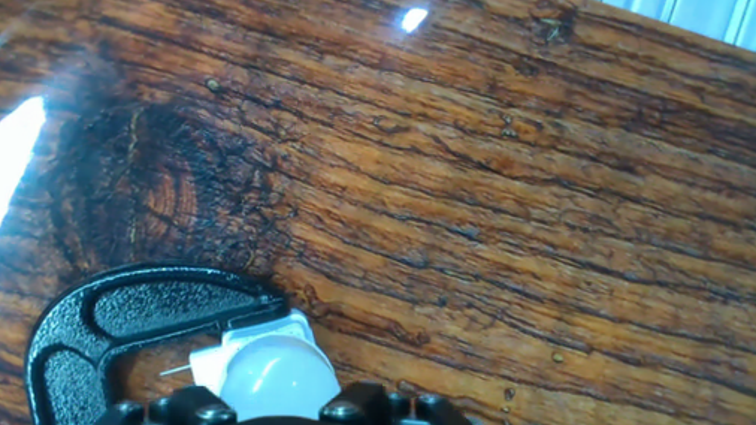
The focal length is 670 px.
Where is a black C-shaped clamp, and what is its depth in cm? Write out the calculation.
Location: (142, 307)
Edge pixels: (27, 393), (226, 272)
Size in pixels = sqrt((226 - 27)^2 + (393 - 272)^2) = 233 px
Actual size: about 11.8 cm
Distance from the camera = focal length * actual size / size in pixels = 670 * 11.8 / 233 = 33.9 cm
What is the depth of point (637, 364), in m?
0.371
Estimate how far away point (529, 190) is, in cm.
36.9
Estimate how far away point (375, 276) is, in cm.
36.5
